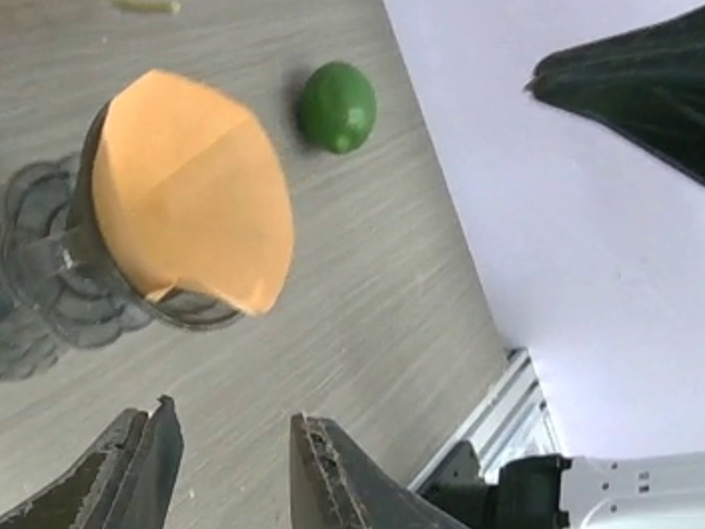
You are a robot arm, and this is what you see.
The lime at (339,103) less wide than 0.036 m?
No.
